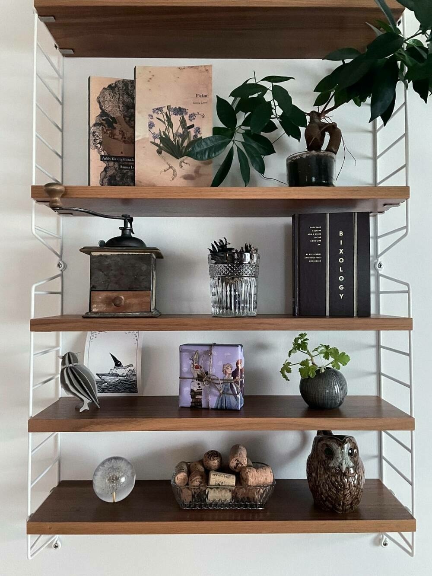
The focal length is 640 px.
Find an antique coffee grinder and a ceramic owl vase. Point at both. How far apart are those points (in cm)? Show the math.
Antique coffee grinder: pixel (117, 269), depth ≈ 106.2 cm
Ceramic owl vase: pixel (335, 472), depth ≈ 103.4 cm
Difference in the image plane ≈ 48.8 cm
Depth difference = 106.2 − 103.4 = 2.8 cm
Total distance = √(difference in the image plane² + depth difference²) = √(48.8² + 2.8²) = 48.9 cm
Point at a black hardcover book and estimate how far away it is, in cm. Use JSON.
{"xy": [331, 265], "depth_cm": 106.0}
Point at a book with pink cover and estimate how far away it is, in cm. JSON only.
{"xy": [172, 124], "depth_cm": 106.2}
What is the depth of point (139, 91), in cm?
106.0
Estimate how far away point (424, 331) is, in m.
1.18
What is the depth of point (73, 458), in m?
1.17
